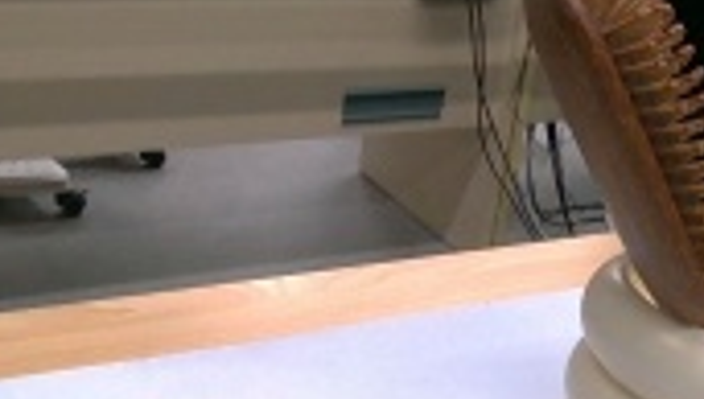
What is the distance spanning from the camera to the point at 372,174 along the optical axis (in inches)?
90.45

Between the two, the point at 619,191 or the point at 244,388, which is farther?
the point at 244,388

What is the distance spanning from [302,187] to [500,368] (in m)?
1.778

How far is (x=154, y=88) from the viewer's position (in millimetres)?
1483

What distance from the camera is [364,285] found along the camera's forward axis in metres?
0.556

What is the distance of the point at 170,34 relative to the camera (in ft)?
4.749

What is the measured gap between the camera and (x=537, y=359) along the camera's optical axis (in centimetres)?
47.1

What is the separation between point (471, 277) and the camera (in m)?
0.580

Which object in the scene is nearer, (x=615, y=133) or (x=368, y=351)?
(x=615, y=133)

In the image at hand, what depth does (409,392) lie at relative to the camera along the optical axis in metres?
0.430

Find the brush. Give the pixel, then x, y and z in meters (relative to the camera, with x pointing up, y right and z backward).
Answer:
(644, 133), at (0.020, 0.089, -0.279)

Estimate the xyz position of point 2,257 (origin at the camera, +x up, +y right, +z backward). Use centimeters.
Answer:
(-11.7, -70.4, -175.9)

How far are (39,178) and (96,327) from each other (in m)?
1.522

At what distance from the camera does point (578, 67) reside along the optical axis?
0.276m

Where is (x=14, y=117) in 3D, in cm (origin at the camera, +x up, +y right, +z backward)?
(13.0, -53.8, -140.5)

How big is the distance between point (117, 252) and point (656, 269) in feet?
5.342

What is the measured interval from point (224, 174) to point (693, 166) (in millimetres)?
2008

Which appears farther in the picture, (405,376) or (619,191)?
(405,376)
